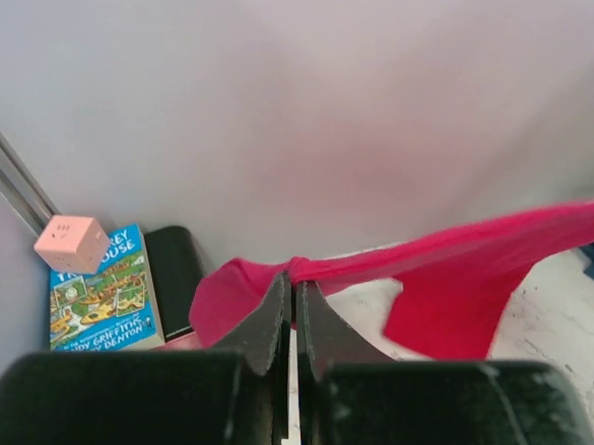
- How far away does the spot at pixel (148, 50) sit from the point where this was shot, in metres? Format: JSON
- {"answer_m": 0.440}
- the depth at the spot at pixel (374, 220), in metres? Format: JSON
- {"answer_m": 0.753}
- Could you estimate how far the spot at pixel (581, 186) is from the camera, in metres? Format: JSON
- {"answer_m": 0.826}
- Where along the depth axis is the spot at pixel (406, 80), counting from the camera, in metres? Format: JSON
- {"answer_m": 0.545}
